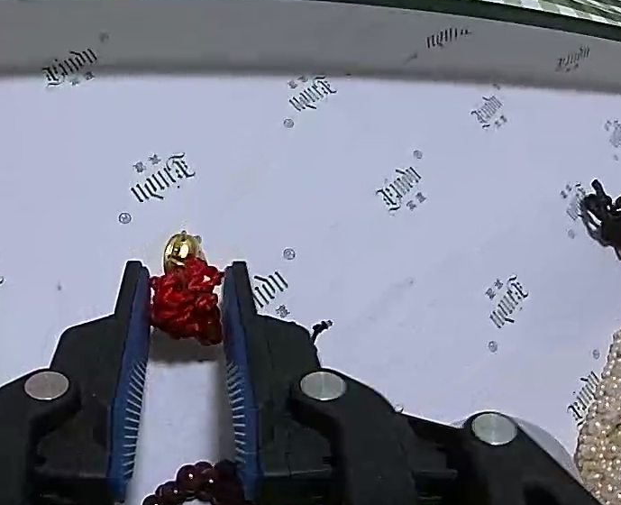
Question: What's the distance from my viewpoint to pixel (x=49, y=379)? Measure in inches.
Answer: around 2.9 in

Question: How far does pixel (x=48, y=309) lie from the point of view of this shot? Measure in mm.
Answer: around 121 mm

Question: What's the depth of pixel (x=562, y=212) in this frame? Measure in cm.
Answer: around 18.8 cm

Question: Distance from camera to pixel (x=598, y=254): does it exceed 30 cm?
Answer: no

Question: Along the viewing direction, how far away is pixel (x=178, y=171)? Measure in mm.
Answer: around 148 mm

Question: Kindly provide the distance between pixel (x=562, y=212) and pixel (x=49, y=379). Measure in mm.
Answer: around 176 mm

